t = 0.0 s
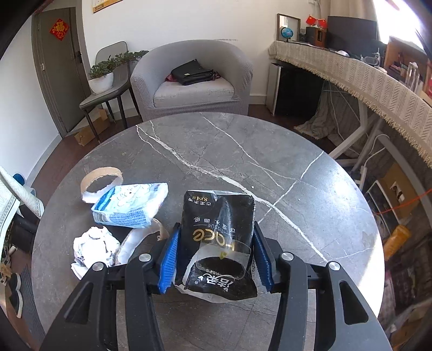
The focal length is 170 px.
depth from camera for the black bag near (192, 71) 96.4 centimeters
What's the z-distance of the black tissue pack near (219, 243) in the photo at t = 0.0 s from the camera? 9.8 centimeters
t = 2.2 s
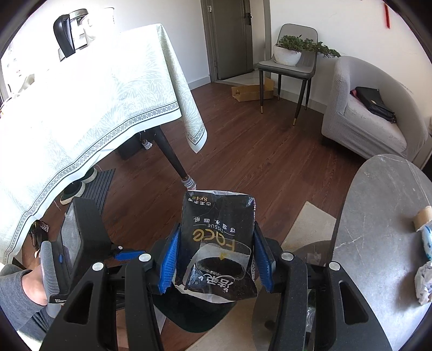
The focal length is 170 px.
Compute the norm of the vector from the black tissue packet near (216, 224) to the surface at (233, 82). 221.4 centimeters
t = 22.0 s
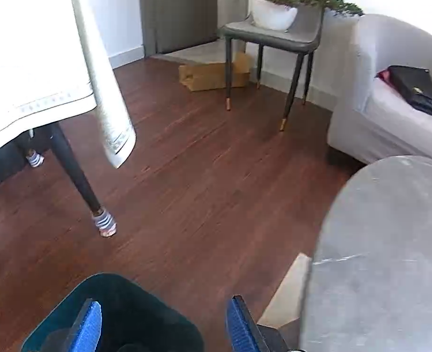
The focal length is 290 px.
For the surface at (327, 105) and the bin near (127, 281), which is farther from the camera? The surface at (327, 105)
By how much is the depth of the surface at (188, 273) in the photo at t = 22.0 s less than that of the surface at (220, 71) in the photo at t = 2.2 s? 117.6 centimeters
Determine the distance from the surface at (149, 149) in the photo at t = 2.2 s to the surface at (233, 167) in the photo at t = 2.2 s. 61.6 centimeters
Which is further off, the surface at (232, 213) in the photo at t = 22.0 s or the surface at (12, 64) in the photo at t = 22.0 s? The surface at (232, 213) in the photo at t = 22.0 s
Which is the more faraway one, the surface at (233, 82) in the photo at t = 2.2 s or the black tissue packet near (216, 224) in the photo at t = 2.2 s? The surface at (233, 82) in the photo at t = 2.2 s
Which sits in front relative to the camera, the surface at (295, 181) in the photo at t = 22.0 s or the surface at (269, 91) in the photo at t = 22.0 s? The surface at (295, 181) in the photo at t = 22.0 s
